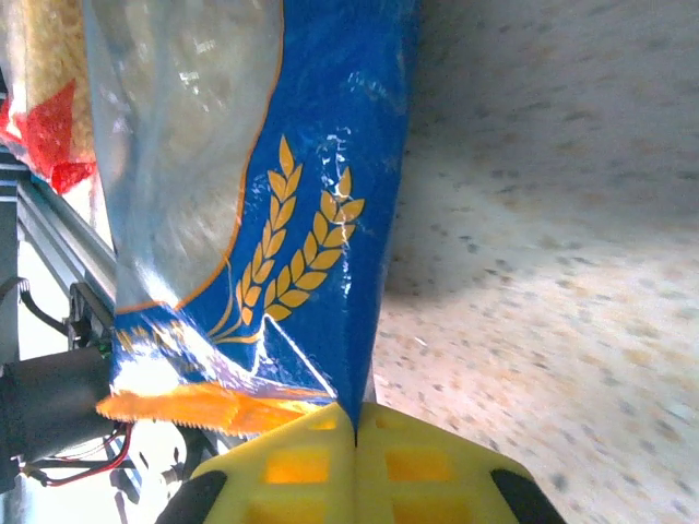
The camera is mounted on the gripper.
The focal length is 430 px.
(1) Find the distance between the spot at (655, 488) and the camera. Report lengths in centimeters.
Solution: The depth is 9.8 centimeters.
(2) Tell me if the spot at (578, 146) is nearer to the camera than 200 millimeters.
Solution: Yes
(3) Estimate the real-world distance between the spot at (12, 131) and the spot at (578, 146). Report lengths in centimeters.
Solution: That's roughly 37.5 centimeters.
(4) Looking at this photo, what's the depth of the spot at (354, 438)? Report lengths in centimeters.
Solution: It's roughly 7.3 centimeters from the lens.
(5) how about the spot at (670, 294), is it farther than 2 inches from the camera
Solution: Yes
